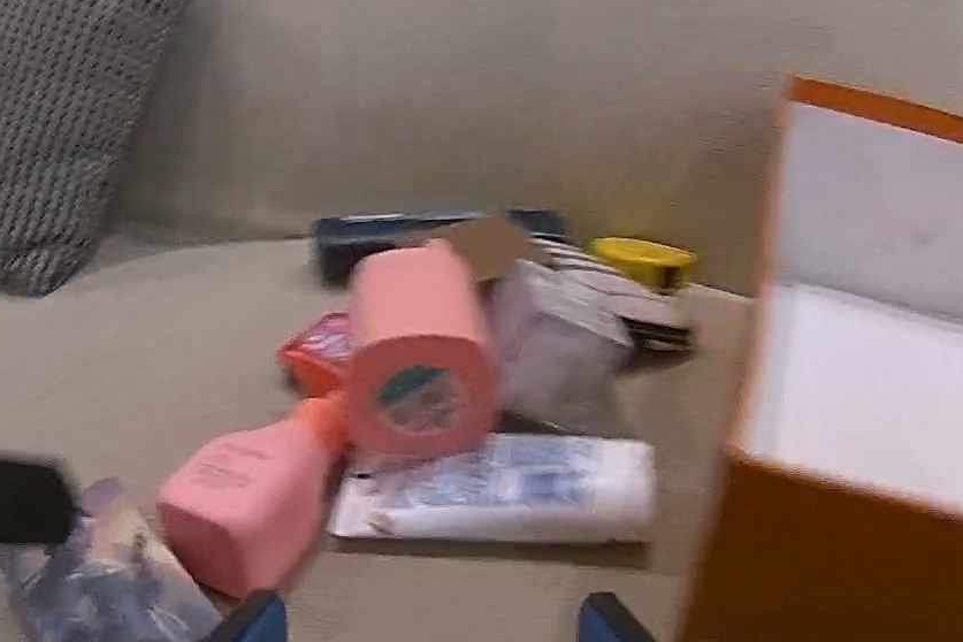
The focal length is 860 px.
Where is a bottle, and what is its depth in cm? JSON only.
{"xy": [242, 510], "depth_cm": 27.8}
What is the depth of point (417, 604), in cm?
29.6
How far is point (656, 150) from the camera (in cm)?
47.1
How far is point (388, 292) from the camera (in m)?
0.322
